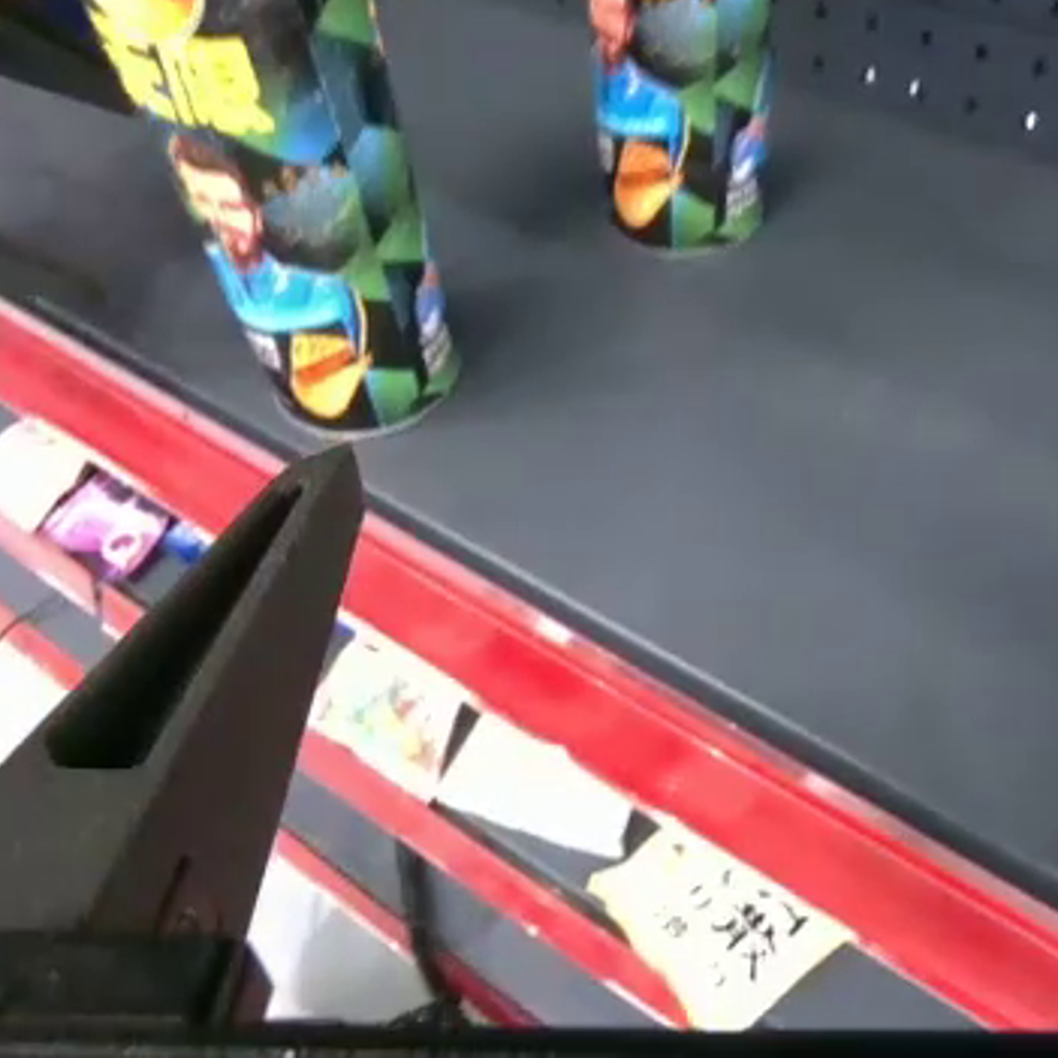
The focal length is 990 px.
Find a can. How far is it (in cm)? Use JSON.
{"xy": [245, 49], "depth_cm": 22.2}
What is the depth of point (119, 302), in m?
0.386
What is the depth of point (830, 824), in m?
0.255
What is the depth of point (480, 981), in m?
0.984
